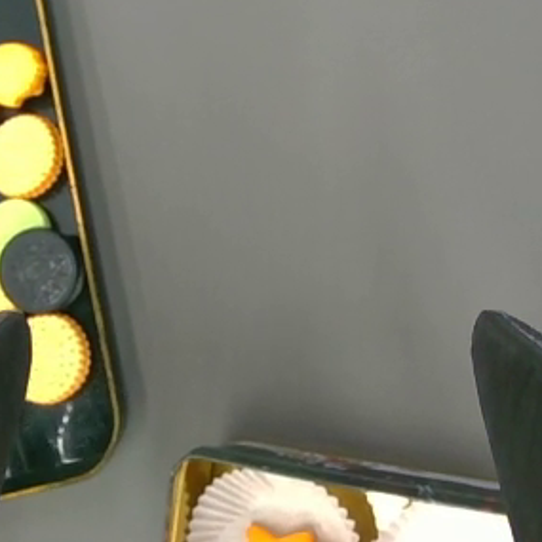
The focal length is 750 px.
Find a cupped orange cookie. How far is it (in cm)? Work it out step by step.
Pixel: (25, 160)
Edges: (23, 115), (23, 198)
Apparent size = 198 - 115 = 83 px
Physical size ≈ 4.8 cm
Distance from the camera = focal length × physical size / apparent size = 750 × 4.8 / 83 = 43.4 cm
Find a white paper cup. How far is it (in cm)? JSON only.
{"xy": [240, 499], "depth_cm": 34.7}
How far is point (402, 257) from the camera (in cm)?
35.4
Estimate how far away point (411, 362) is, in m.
0.345
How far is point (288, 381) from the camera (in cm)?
36.3
